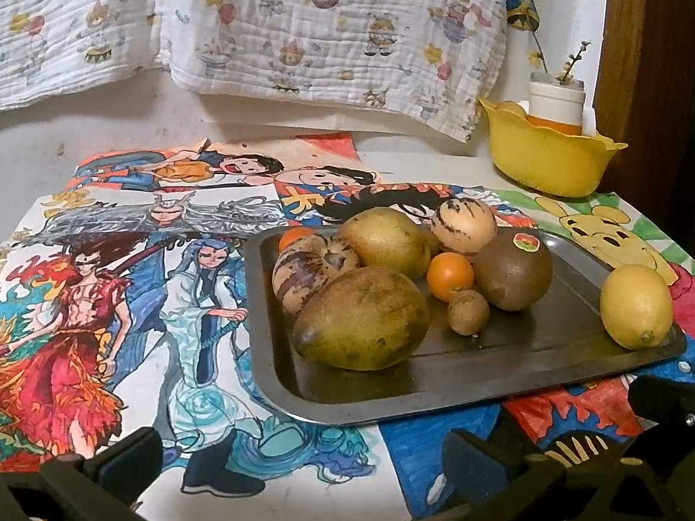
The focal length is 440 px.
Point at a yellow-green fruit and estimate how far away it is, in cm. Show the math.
Location: (368, 319)
Endpoints: (307, 304), (426, 334)
Size in pixels = √((426 − 307)² + (334 − 304)²) = 123 px
Physical size ≈ 6.0 cm
Distance = focal length × physical size / size in pixels = 440 × 6.0 / 123 = 21.5 cm
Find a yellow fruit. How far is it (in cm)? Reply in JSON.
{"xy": [634, 295], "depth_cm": 21.8}
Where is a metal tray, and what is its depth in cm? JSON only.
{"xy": [552, 343], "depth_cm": 25.3}
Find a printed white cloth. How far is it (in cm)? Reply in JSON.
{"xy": [332, 29], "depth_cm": 46.2}
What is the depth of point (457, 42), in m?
0.483
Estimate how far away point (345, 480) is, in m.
0.175
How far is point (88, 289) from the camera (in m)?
0.276
